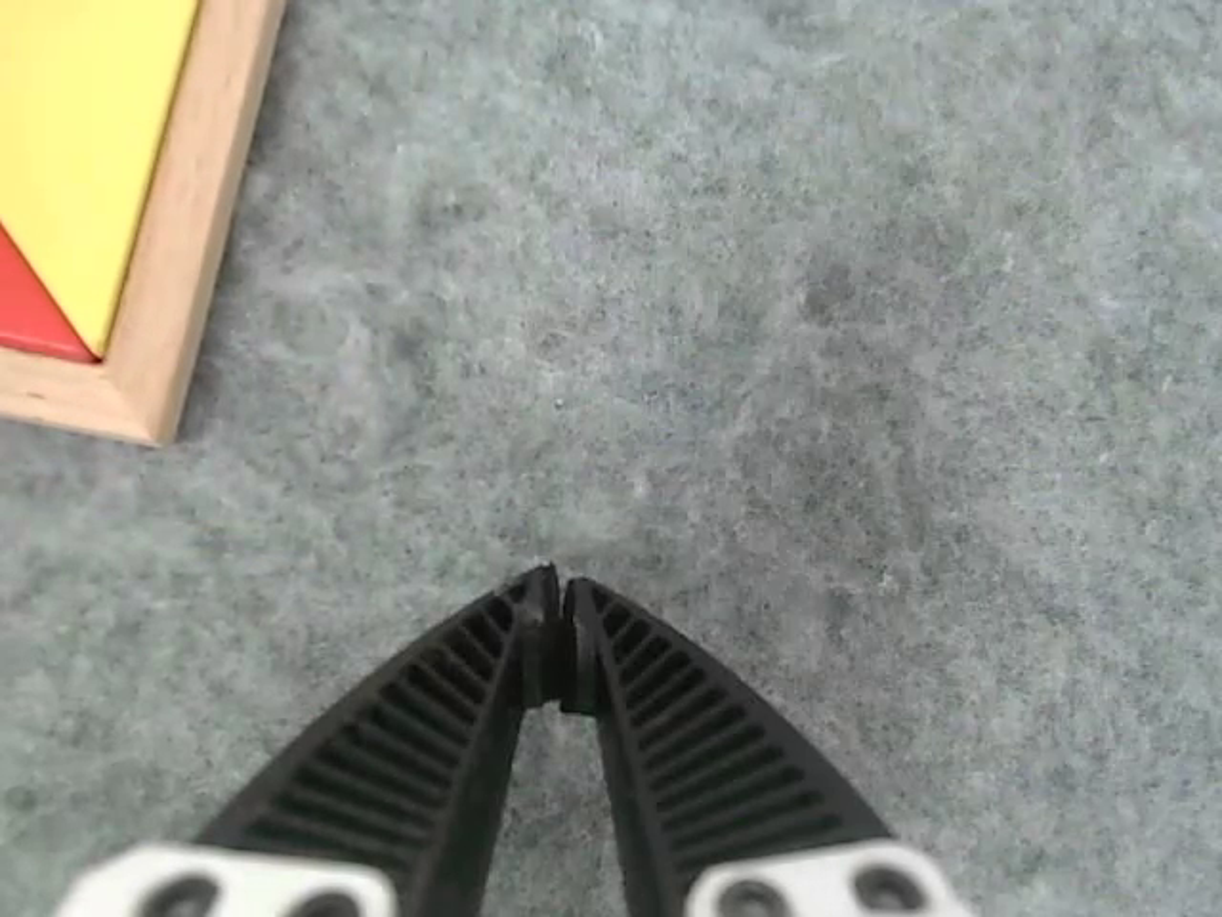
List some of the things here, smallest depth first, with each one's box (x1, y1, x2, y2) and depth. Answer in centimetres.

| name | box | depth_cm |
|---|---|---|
| wooden puzzle tray | [0, 0, 286, 445] | 12.9 |
| yellow puzzle piece | [0, 0, 199, 355] | 13.4 |

